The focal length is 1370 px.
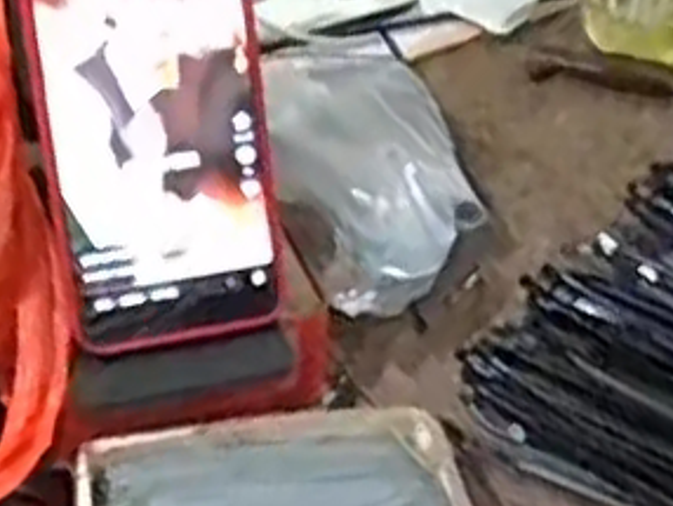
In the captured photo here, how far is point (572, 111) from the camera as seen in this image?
71.4 cm

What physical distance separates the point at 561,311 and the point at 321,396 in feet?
0.338

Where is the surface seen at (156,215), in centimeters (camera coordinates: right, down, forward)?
(-6.2, -1.3, 47.3)

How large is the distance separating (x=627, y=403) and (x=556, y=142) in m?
0.189

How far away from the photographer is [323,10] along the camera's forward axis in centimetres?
73.8

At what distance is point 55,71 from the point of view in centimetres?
45.2

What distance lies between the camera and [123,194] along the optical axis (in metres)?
0.468

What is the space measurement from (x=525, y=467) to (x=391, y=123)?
0.146 metres

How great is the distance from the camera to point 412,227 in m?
0.542

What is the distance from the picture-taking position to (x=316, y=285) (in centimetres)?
53.4

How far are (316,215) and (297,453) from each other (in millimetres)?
98

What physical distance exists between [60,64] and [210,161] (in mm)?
62

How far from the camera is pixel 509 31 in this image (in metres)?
0.752

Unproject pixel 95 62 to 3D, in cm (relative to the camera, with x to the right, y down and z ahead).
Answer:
(-8.1, -6.4, 45.7)

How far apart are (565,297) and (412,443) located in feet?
0.347

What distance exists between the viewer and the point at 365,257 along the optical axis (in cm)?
52.9

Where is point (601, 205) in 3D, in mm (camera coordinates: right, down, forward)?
(124, -22, 660)

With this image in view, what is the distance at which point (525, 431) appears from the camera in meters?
0.536
